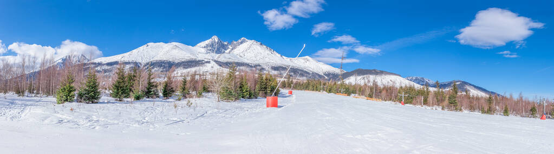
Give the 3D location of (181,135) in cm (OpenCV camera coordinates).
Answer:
(-301, 183, 745)

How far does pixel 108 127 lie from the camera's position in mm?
8508

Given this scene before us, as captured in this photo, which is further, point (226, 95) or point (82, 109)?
point (226, 95)

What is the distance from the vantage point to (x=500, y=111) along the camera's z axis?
70438 mm

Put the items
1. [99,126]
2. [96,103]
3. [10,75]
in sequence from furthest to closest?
[10,75] > [96,103] > [99,126]

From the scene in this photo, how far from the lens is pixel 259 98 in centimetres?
3947

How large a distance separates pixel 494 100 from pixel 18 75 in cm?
11679

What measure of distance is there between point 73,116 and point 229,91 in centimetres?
1675

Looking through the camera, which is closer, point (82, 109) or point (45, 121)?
point (45, 121)

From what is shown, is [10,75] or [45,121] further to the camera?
[10,75]

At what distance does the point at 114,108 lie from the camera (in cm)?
1482

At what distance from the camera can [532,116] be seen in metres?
58.4

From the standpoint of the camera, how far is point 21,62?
39625 millimetres

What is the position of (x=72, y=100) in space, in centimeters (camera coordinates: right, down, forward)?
(-1387, 160, 1608)

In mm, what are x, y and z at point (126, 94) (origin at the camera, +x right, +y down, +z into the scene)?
(-14991, 1699, 23625)

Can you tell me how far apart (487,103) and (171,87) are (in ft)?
304

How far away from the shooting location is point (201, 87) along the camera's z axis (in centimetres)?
3828

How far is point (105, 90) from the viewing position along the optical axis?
39.9m

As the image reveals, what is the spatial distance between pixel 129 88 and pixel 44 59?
24575 millimetres

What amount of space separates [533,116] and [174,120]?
8061cm

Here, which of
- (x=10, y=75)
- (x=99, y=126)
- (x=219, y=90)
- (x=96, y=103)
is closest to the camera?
(x=99, y=126)

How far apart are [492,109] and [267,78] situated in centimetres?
6258

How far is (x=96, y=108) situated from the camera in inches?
542
